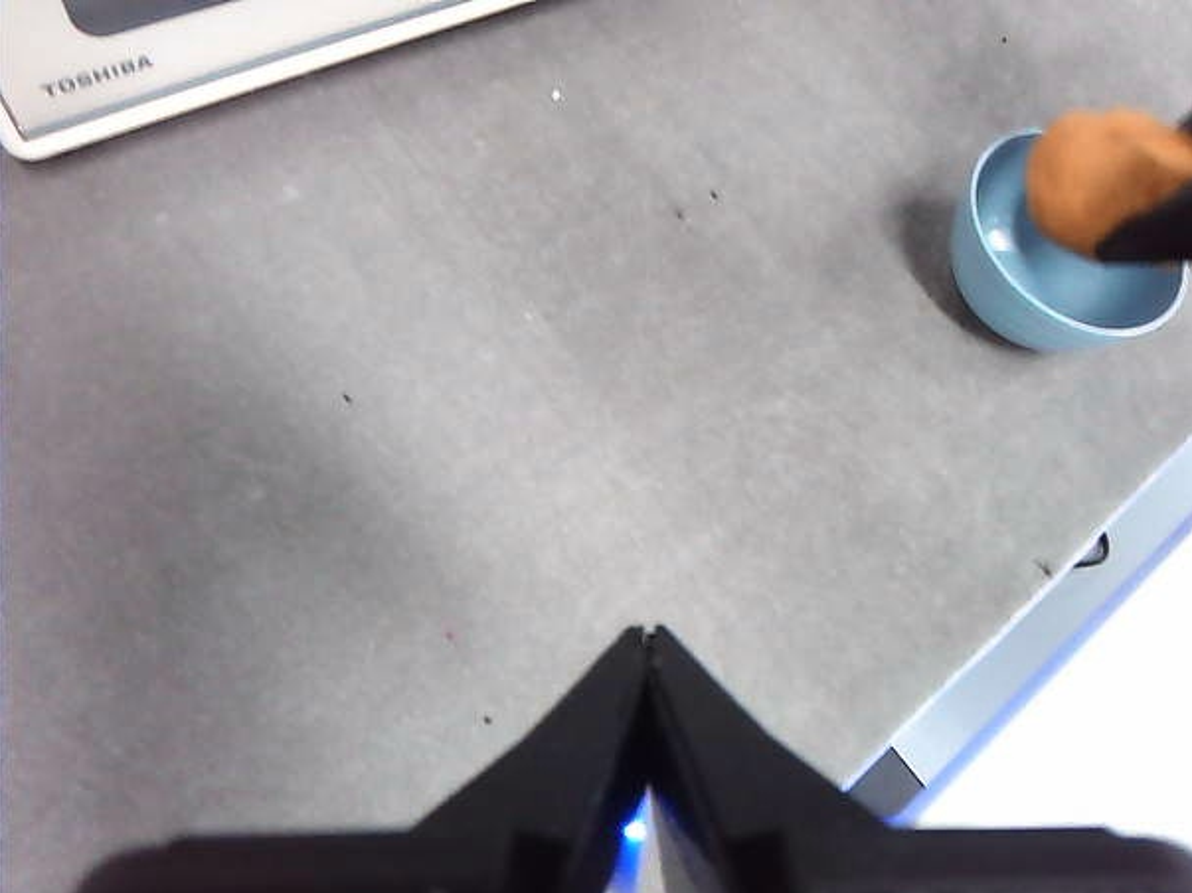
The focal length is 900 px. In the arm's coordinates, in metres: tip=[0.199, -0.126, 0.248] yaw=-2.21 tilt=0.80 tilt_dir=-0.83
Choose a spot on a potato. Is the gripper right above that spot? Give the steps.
Potato: at (1100, 174)
Going straight down, the gripper lands at: (527, 816)
Gap right in the image ≈ 0.197 m
Gap up in the image ≈ 0.223 m
Image right, in the arm's axes = (cos(yaw), sin(yaw)) = (cos(-2.21), sin(-2.21)) = (-0.597, -0.803)
Image up, in the arm's axes = (-sin(yaw), cos(yaw)) = (0.803, -0.597)
Move = gap right * image right + gap up * image up = 0.197 * (-0.597, -0.803) + 0.223 * (0.803, -0.597) = (0.061, -0.291) m
Target = tip + move = (0.199, -0.126) + (0.061, -0.291) = (0.260, -0.417) m
Length of the move = sqrt(0.061^2 + (-0.291)^2) = 0.297 m
Lined up (within 0.02 m)? 0.297 >= 0.02, so no
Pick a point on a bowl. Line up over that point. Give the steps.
Bowl: at (1026, 299)
Going straight down, the gripper lands at: (527, 816)
Gap right in the image ≈ 0.223 m
Gap up in the image ≈ 0.230 m
Image right, in the arm's axes = (cos(yaw), sin(yaw)) = (cos(-2.21), sin(-2.21)) = (-0.597, -0.803)
Image up, in the arm's axes = (-sin(yaw), cos(yaw)) = (0.803, -0.597)
Move = gap right * image right + gap up * image up = 0.223 * (-0.597, -0.803) + 0.230 * (0.803, -0.597) = (0.052, -0.316) m
Target = tip + move = (0.199, -0.126) + (0.052, -0.316) = (0.251, -0.442) m
Length of the move = sqrt(0.052^2 + (-0.316)^2) = 0.320 m
Lined up before the move (within 0.02 m)? 0.320 >= 0.02, so no
